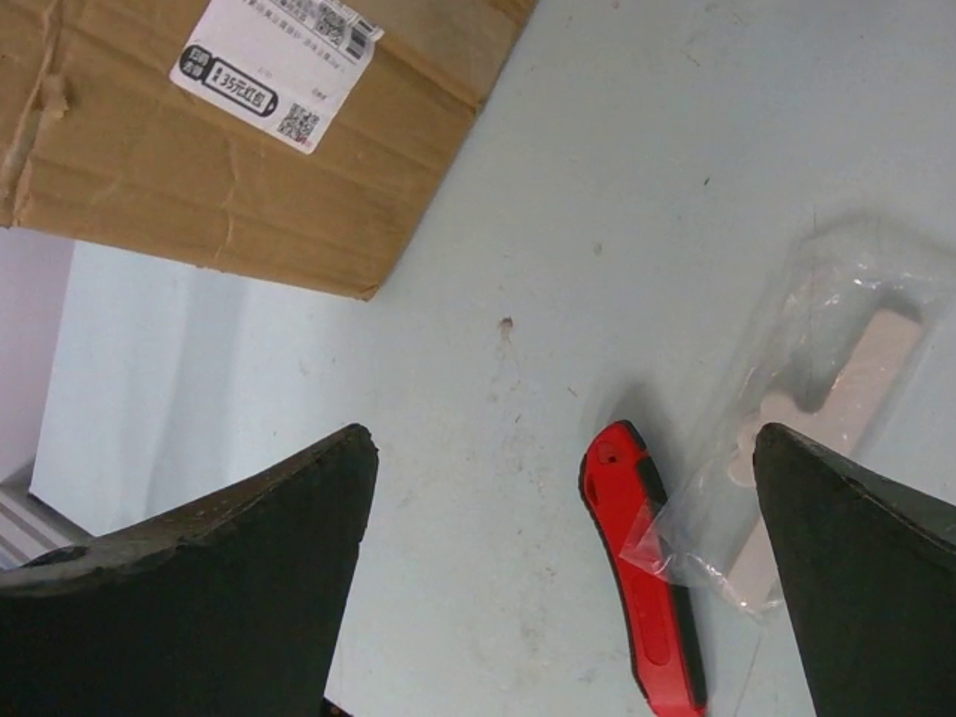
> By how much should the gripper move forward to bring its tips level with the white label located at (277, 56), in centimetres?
20.3
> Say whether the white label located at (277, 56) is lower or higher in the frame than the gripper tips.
higher
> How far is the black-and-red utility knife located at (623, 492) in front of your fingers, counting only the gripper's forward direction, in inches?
2.6
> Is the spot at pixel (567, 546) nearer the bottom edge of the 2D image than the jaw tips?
yes
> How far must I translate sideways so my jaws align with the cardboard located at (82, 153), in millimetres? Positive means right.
-190
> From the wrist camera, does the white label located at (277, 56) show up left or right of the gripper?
left
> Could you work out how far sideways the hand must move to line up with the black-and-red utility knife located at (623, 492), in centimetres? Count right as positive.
2.8
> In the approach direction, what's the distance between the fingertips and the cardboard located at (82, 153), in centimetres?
14.2
